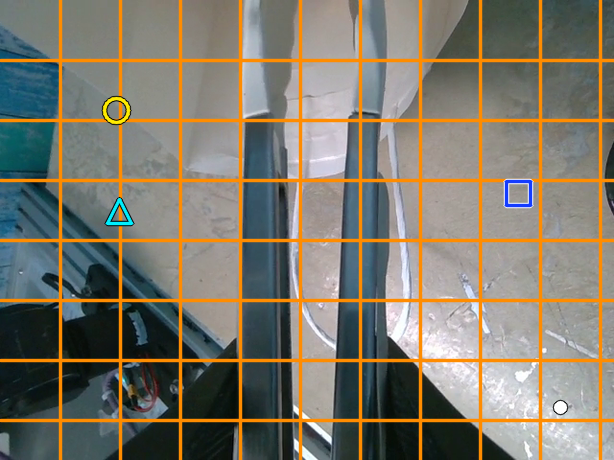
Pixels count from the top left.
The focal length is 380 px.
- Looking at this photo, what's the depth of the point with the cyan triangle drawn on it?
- 16.6 inches
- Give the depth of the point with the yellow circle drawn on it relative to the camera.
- 16.2 inches
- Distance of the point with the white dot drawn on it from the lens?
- 8.2 inches
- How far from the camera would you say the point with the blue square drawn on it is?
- 8.3 inches
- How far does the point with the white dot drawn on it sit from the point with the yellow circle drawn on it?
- 18.4 inches
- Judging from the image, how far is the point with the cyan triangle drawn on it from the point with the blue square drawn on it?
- 15.5 inches
